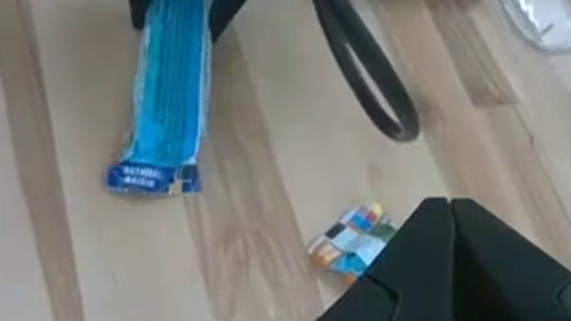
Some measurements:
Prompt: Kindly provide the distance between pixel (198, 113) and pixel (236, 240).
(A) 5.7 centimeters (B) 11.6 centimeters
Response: (A)

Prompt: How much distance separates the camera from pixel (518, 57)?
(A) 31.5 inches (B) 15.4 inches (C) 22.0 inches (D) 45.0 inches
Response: (B)

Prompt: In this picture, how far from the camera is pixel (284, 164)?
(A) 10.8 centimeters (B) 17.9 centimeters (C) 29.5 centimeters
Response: (C)

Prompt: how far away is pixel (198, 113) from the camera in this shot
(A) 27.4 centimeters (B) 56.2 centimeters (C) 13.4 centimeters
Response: (A)

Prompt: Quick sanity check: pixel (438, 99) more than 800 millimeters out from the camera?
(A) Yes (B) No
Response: (B)

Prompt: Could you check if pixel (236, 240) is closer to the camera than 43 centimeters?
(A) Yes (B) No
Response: (A)

